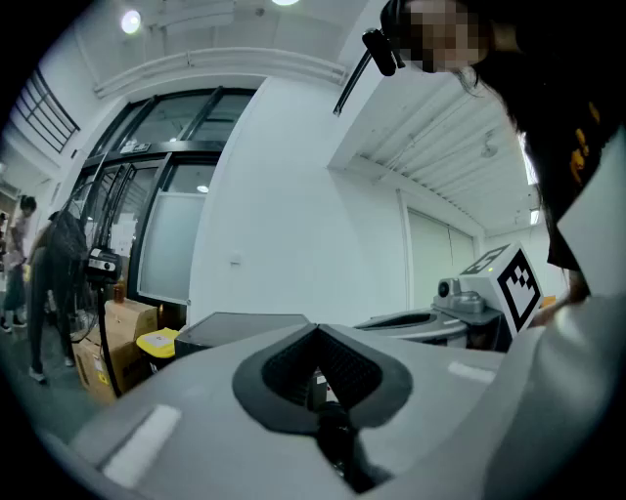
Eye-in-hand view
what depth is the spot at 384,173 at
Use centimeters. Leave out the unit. 176
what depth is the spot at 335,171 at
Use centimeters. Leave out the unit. 160
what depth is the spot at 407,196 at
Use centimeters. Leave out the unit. 202
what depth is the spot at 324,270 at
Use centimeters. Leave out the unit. 137
